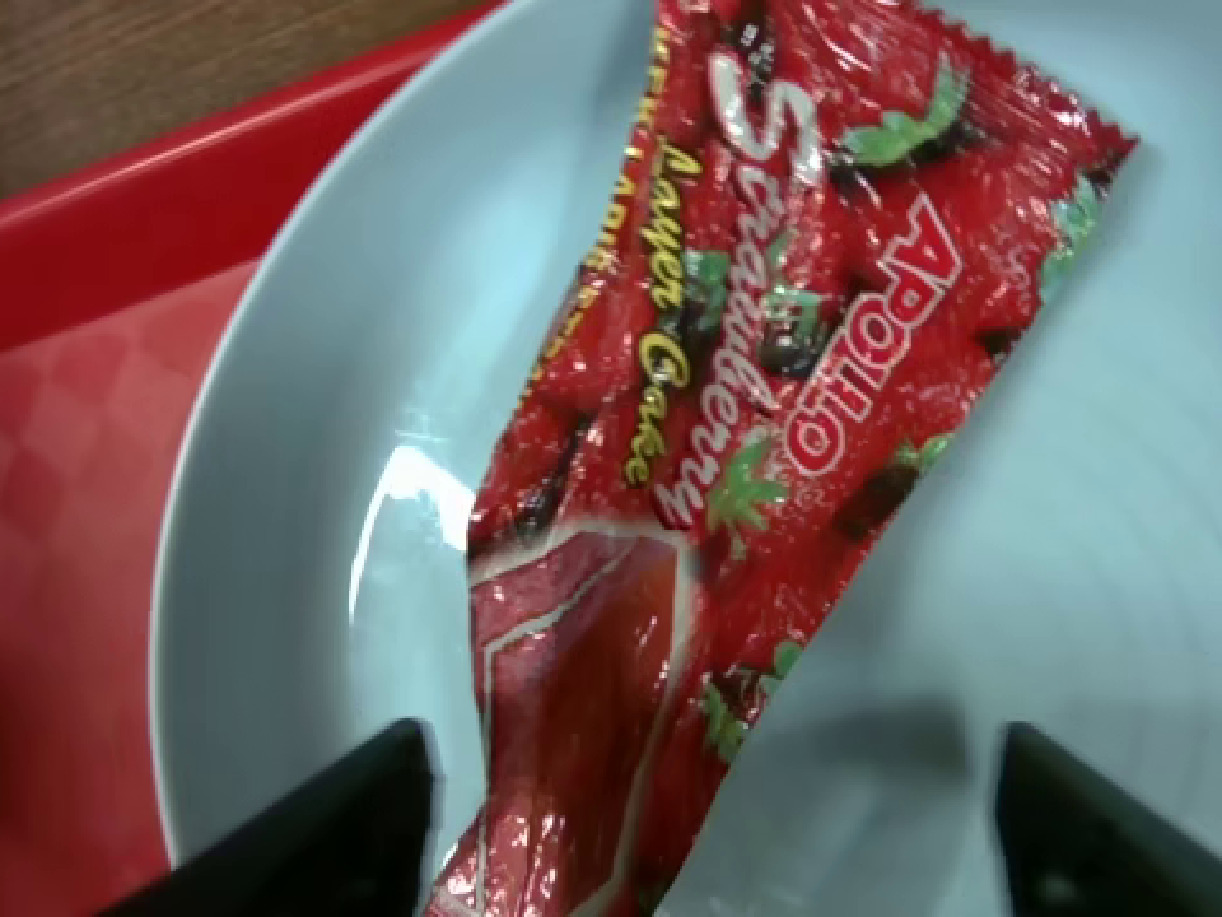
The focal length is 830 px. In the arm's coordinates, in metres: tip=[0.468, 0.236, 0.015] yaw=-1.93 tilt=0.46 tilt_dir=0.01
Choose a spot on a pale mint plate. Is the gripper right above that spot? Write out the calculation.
Pale mint plate: pixel (1197, 571)
Where the gripper would land: (715, 751)
Error right in the picture ≈ 0.056 m
Error up in the picture ≈ 0.021 m
Picture right, in the arm's axes = (cos(yaw), sin(yaw)) = (cos(-1.93), sin(-1.93)) = (-0.352, -0.936)
Picture up, in the arm's axes = (-sin(yaw), cos(yaw)) = (0.936, -0.352)
Move = error right × picture right + error up × picture up = 0.056 × (-0.352, -0.936) + 0.021 × (0.936, -0.352) = (0.000, -0.060) m
New position = tip + move = (0.468, 0.236) + (0.000, -0.060) = (0.468, 0.176) m
Distance to move = √(0.000² + (-0.060)²) = 0.060 m
Lined up (within 0.02 m)? 0.060 ≥ 0.02, so no
